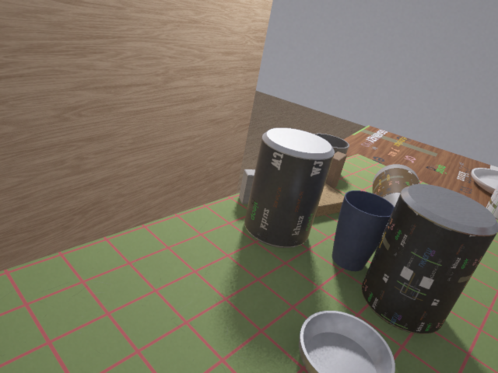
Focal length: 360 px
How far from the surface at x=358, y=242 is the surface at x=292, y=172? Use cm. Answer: 9cm.
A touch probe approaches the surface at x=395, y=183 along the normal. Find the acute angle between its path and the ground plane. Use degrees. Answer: 65 degrees.
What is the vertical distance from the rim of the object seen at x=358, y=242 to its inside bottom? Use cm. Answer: 6cm.
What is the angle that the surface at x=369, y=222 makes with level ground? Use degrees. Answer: 88 degrees.
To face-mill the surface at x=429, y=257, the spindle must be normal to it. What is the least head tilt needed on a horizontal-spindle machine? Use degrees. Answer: 0 degrees.
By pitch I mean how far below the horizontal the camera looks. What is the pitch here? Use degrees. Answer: 27 degrees.
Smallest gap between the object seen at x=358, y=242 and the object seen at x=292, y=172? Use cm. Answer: 2cm.
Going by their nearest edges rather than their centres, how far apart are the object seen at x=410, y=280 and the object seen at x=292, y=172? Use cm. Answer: 7cm.
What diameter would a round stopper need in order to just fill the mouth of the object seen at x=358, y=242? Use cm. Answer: 5cm.
